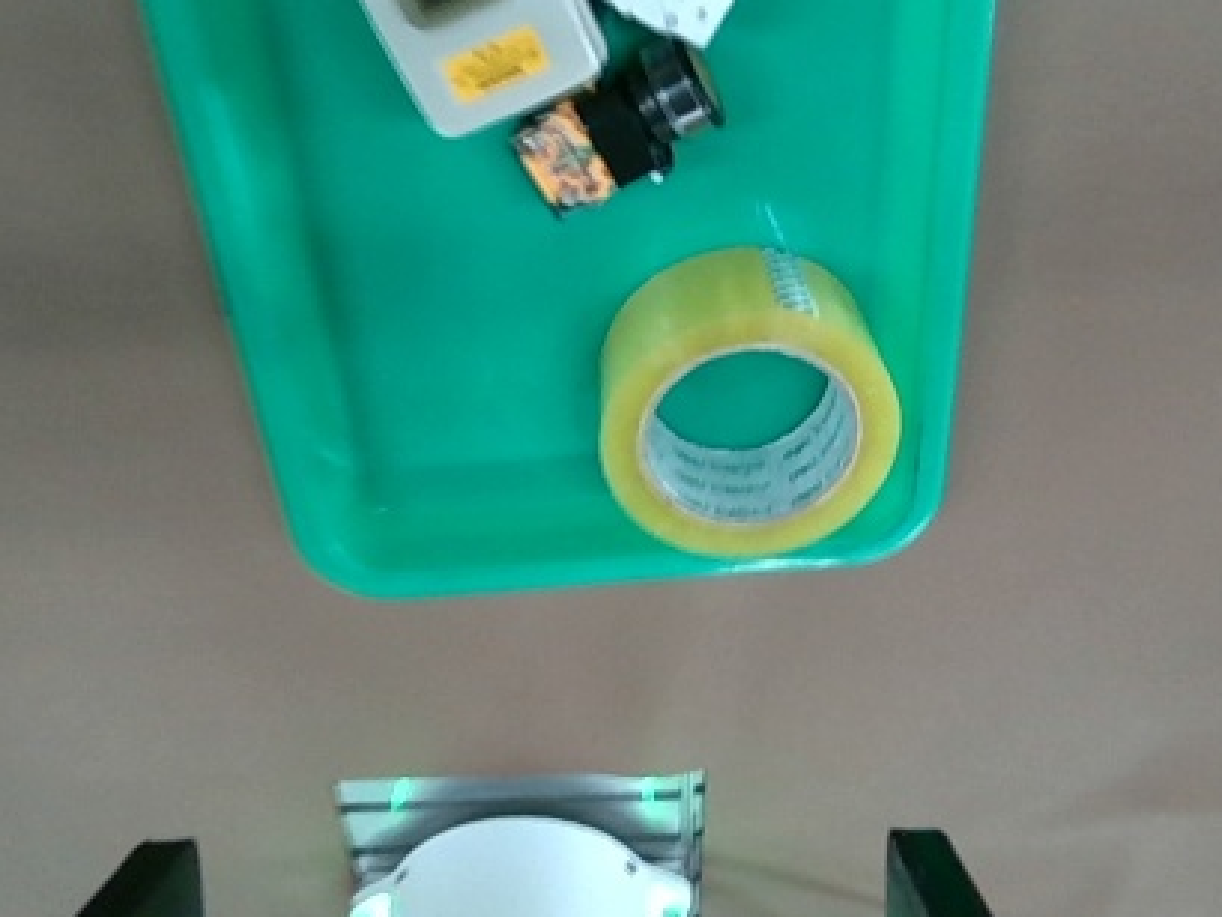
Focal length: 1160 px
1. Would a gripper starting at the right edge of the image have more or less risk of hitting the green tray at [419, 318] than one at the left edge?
less
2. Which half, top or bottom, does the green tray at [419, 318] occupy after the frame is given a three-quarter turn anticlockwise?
top
